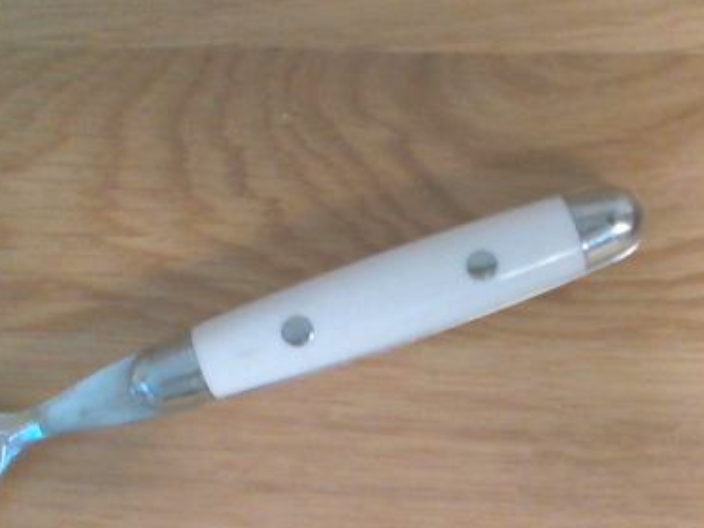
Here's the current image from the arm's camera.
Tell me how far into the scene the white-handled metal spoon at x=385, y=302 sits, measured from the camera.
179 millimeters.

Tell me the distance between the camera and the surface at x=210, y=66.
202 millimeters.

Estimate the distance between the camera and the surface at x=244, y=502.
199 millimeters.

What depth would a depth sensor at the camera report for the surface at x=531, y=249?
179 millimeters.

Please tell me the depth of the surface at x=17, y=308 as seen from the camera.
204 millimeters.

How far from the camera would you say the surface at x=595, y=434 is?
193 millimeters.

depth from camera for the surface at x=557, y=523
193 millimeters.

How far is the surface at x=563, y=127 from me, looking through this camera?
196 millimeters.

